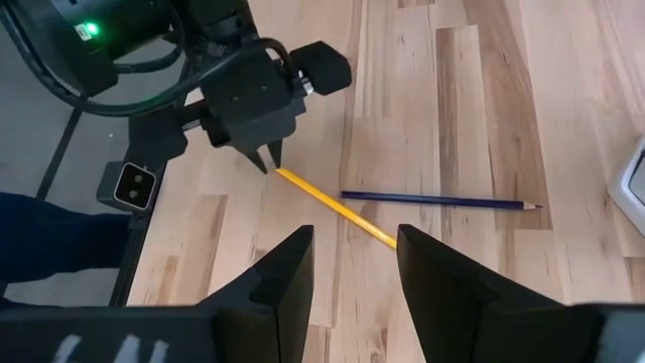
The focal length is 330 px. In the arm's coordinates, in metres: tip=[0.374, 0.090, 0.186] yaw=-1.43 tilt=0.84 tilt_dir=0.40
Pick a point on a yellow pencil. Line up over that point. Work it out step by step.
Yellow pencil: pixel (348, 213)
Going straight down, the gripper lands at: (401, 298)
Gap right in the picture ≈ -0.043 m
Gap up in the picture ≈ 0.078 m
Picture right, in the arm's axes = (cos(yaw), sin(yaw)) = (cos(-1.43), sin(-1.43)) = (0.140, -0.990)
Picture up, in the arm's axes = (-sin(yaw), cos(yaw)) = (0.990, 0.140)
Move = gap right × picture right + gap up × picture up = -0.043 × (0.140, -0.990) + 0.078 × (0.990, 0.140) = (0.071, 0.053) m
Goal = tip + move = (0.374, 0.090) + (0.071, 0.053) = (0.445, 0.143) m
Length of the move = √(0.071² + 0.053²) = 0.089 m
Lined up to begin with (within 0.02 m)? 0.089 ≥ 0.02, so no
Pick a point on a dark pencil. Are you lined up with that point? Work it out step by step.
Dark pencil: pixel (384, 197)
Going straight down, the gripper lands at: (401, 298)
Gap right in the picture ≈ -0.007 m
Gap up in the picture ≈ 0.091 m
Picture right, in the arm's axes = (cos(yaw), sin(yaw)) = (cos(-1.43), sin(-1.43)) = (0.140, -0.990)
Picture up, in the arm's axes = (-sin(yaw), cos(yaw)) = (0.990, 0.140)
Move = gap right × picture right + gap up × picture up = -0.007 × (0.140, -0.990) + 0.091 × (0.990, 0.140) = (0.089, 0.020) m
Goal = tip + move = (0.374, 0.090) + (0.089, 0.020) = (0.463, 0.110) m
Length of the move = √(0.089² + 0.020²) = 0.091 m
Lined up (within 0.02 m)? 0.091 ≥ 0.02, so no
